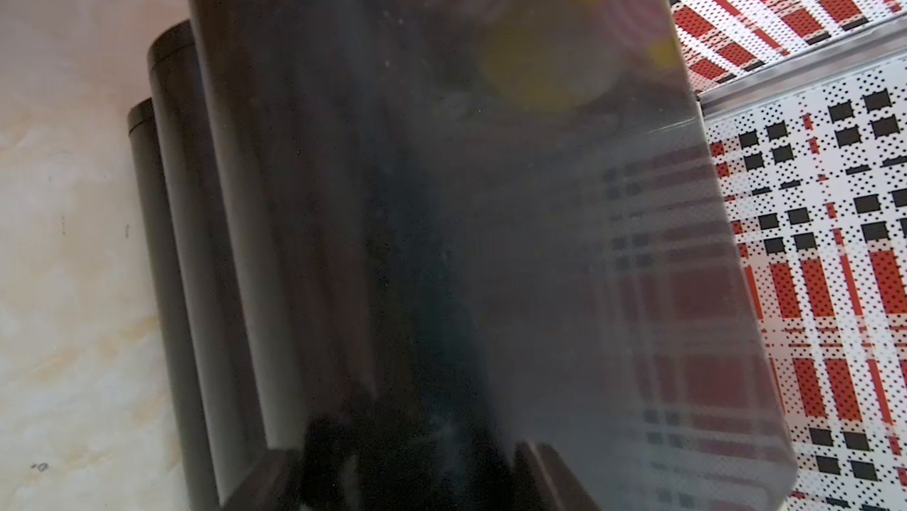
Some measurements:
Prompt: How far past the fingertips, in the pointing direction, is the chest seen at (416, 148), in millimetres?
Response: about 40 millimetres

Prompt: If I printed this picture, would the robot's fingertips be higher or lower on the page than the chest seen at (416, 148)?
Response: lower

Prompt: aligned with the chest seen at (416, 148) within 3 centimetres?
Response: no

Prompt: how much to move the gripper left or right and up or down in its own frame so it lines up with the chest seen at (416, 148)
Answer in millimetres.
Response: right by 4 millimetres; up by 49 millimetres

